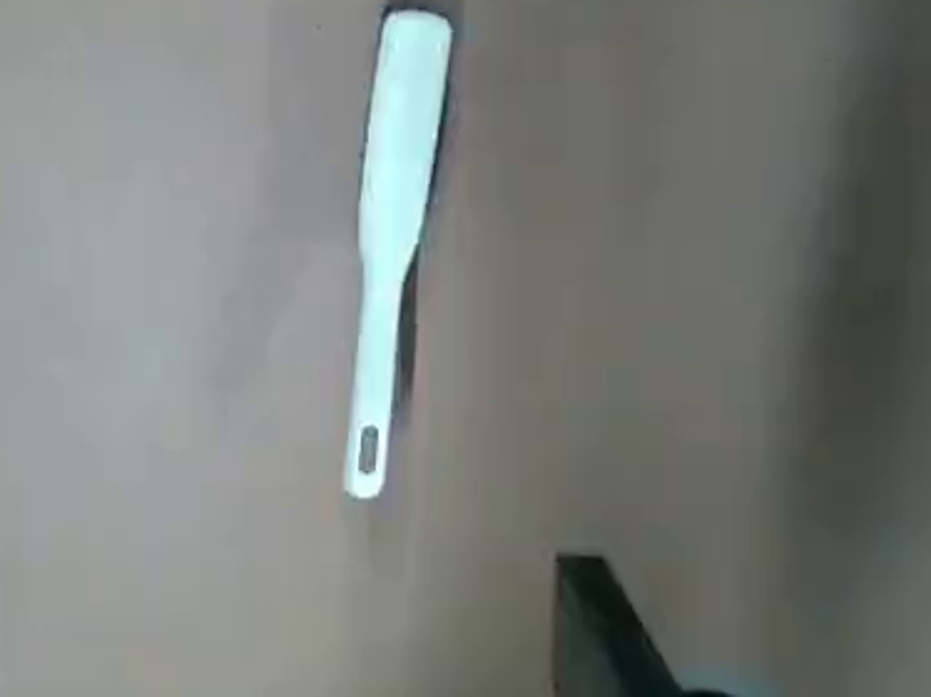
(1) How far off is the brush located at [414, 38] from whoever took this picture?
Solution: 52.6cm
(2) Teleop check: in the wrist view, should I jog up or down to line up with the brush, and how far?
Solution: up 12.2cm
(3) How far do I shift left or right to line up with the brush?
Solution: right 4.9cm
